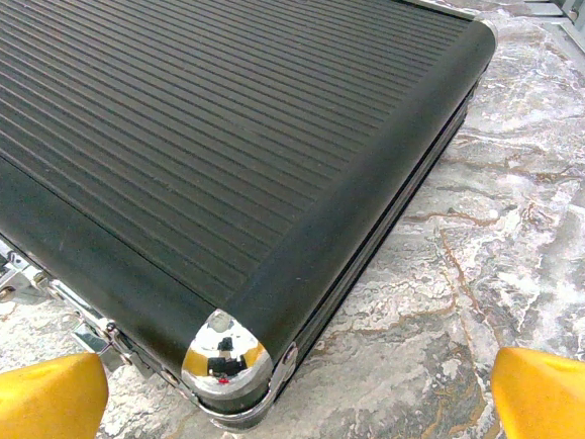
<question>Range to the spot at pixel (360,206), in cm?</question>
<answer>11.7</answer>
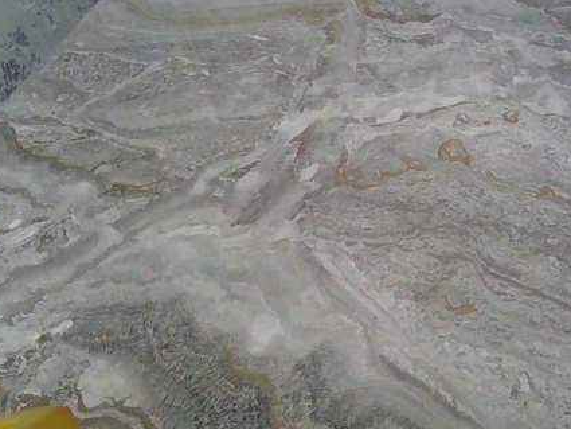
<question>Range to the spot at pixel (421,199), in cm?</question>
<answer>20.2</answer>
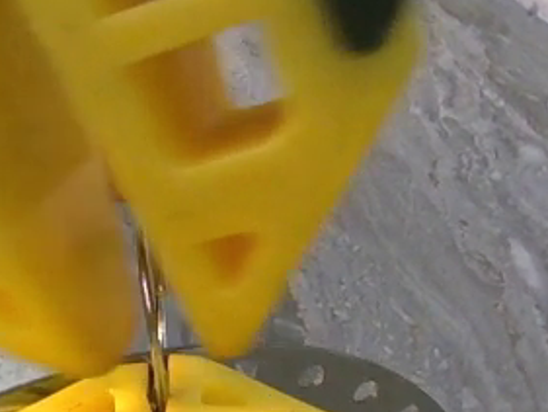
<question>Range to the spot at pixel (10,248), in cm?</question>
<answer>6.4</answer>
